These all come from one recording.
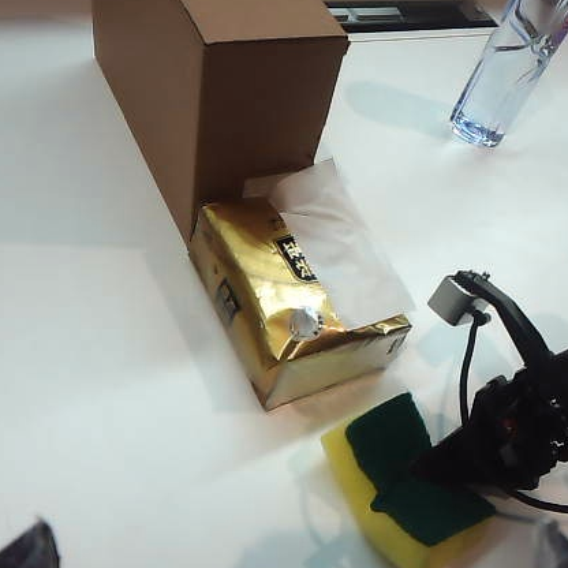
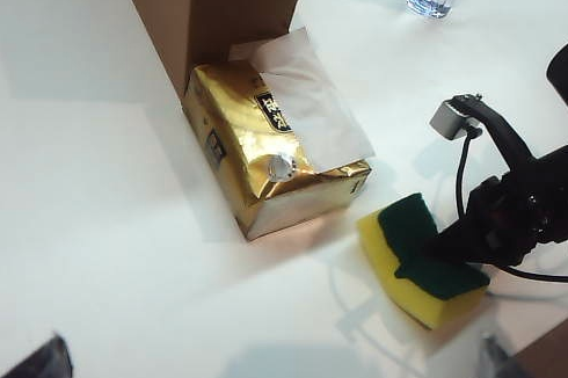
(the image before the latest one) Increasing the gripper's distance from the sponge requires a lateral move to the left.
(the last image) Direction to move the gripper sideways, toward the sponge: right.
